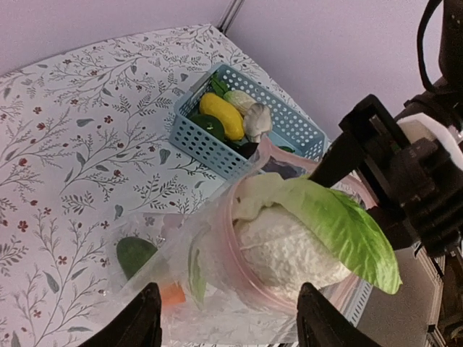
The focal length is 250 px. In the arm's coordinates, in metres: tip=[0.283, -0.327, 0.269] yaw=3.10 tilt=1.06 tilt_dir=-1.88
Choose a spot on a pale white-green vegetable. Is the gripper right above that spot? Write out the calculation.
Pale white-green vegetable: pixel (257, 124)
Going straight down, the gripper lands at: (146, 300)
Offset right in the picture ≈ 0.156 m
Offset up in the picture ≈ 0.323 m
Picture right, in the arm's axes = (cos(yaw), sin(yaw)) = (cos(3.10), sin(3.10)) = (-0.999, 0.042)
Picture up, in the arm's axes = (-sin(yaw), cos(yaw)) = (-0.042, -0.999)
Move = offset right · picture right + offset up · picture up = 0.156 · (-0.999, 0.042) + 0.323 · (-0.042, -0.999) = (-0.169, -0.316) m
Target = tip + move = (0.283, -0.327) + (-0.169, -0.316) = (0.114, -0.643) m
Distance to move = √((-0.169)² + (-0.316)²) = 0.358 m
Lined up (within 0.02 m)? 0.358 ≥ 0.02, so no
